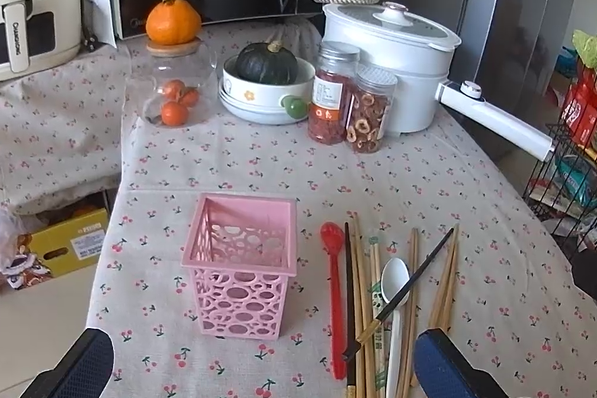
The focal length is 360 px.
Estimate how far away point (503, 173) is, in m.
1.093
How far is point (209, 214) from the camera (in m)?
0.300
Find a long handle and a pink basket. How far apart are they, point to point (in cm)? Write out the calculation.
Long handle: pixel (396, 315), depth ≈ 31.5 cm
Pink basket: pixel (241, 241), depth ≈ 31.8 cm
Difference across the image ≈ 15.8 cm
Depth difference = 31.8 − 31.5 = 0.3 cm
Straight-line distance = √(difference across the image² + depth difference²) = √(15.8² + 0.3²) = 15.8 cm
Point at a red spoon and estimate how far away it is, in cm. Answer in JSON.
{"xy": [334, 238], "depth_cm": 39.8}
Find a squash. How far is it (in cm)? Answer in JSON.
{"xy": [262, 61], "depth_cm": 52.0}
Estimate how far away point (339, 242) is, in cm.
39.3
